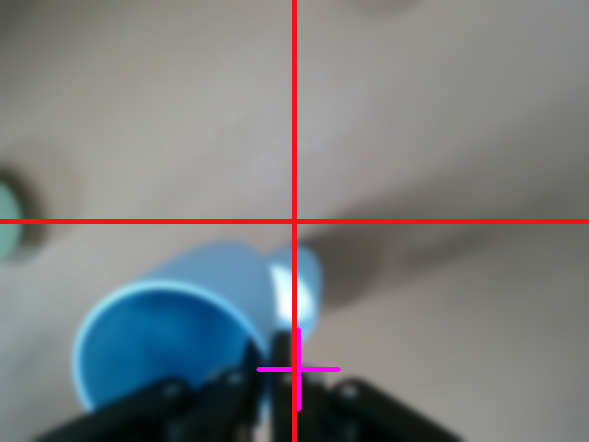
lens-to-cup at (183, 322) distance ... 20.9 cm.
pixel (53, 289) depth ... 47.8 cm.
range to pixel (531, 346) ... 36.3 cm.
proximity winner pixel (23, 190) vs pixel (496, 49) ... Pixel (496, 49).
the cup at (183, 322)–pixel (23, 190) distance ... 39.1 cm.
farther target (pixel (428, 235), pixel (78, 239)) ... Pixel (78, 239).
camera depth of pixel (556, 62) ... 31.1 cm.
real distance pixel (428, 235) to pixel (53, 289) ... 48.4 cm.
